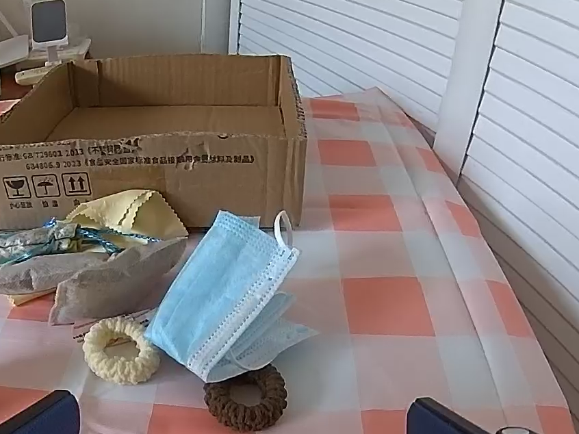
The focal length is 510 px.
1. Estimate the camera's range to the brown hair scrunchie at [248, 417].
Approx. 24.9 cm.
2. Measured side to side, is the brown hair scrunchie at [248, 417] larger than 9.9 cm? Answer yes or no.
No.
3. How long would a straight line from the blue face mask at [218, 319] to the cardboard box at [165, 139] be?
Approx. 13.9 cm.
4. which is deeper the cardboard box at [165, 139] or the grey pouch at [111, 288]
The cardboard box.
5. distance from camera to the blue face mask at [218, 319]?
Approx. 26.5 cm.
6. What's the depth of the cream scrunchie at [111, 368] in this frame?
Approx. 26.6 cm.
